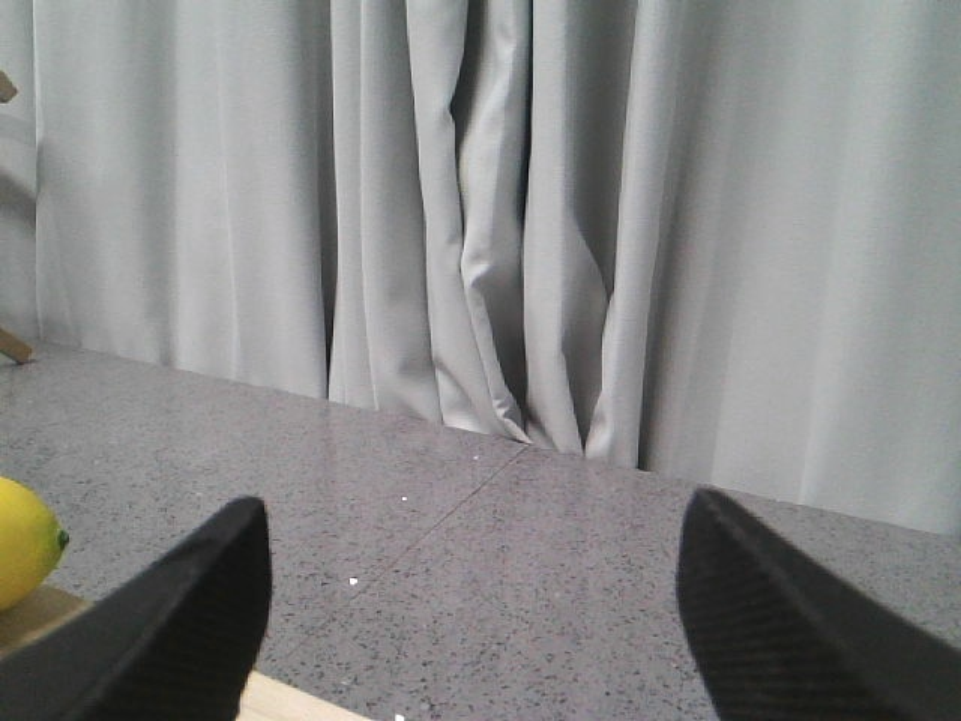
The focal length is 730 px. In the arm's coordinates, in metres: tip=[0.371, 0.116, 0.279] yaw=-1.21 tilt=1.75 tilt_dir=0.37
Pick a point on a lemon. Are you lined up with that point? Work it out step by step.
Lemon: at (35, 539)
Spot straight below the gripper: below the image
Offset right in the image ≈ -0.178 m
Offset up in the image ≈ 0.170 m
Image right, in the arm's axes = (cos(yaw), sin(yaw)) = (cos(-1.21), sin(-1.21)) = (0.353, -0.936)
Image up, in the arm's axes = (-sin(yaw), cos(yaw)) = (0.936, 0.353)
Move = offset right × image right + offset up × image up = -0.178 × (0.353, -0.936) + 0.170 × (0.936, 0.353) = (0.096, 0.227) m
Target = tip + move = (0.371, 0.116) + (0.096, 0.227) = (0.467, 0.343) m
Distance to move = √(0.096² + 0.227²) = 0.246 m
Lined up (within 0.02 m)? 0.246 ≥ 0.02, so no
